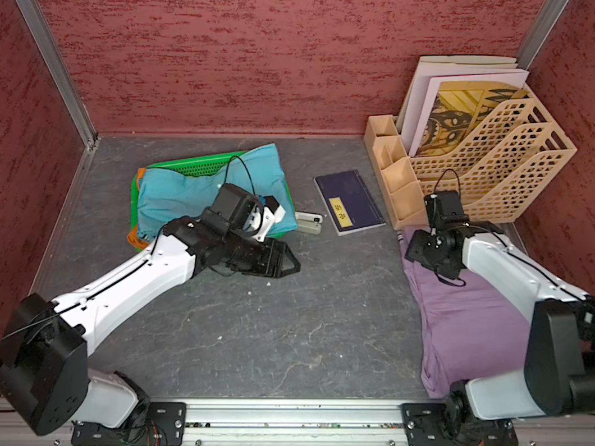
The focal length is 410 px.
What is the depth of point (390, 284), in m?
0.943
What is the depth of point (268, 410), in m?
0.782
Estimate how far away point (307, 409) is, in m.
0.788
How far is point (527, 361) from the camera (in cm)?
48.7
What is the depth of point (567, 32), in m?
0.911
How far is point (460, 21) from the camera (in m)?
0.978
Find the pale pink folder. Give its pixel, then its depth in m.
(433, 71), 0.994 m
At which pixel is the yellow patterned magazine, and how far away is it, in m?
(457, 108), 0.995 m
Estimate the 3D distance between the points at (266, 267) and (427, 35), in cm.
71.2
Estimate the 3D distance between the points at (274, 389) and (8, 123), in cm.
78.8
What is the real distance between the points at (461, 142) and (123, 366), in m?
0.945
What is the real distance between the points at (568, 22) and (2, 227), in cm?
131.9
